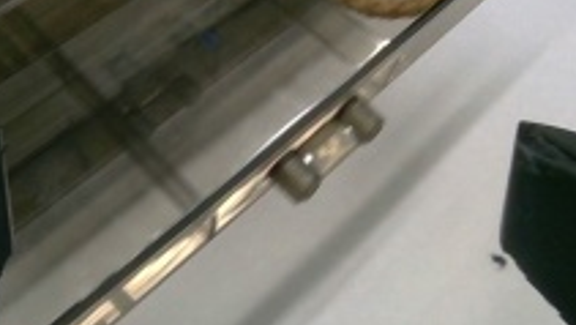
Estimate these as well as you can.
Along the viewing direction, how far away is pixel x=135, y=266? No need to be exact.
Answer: 12 centimetres
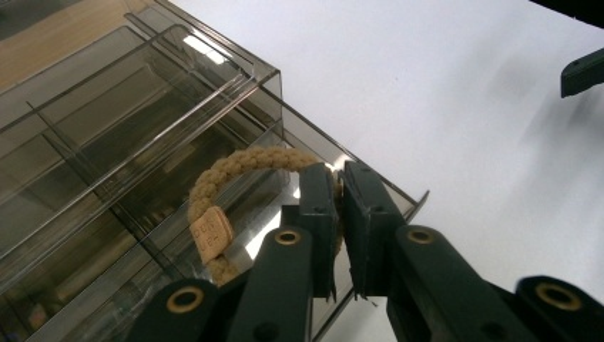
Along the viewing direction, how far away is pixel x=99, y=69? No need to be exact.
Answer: 19 centimetres
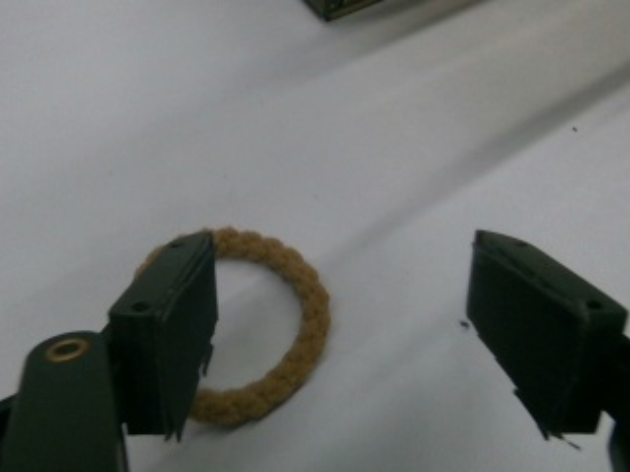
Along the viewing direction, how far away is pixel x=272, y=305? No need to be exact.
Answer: 13 centimetres
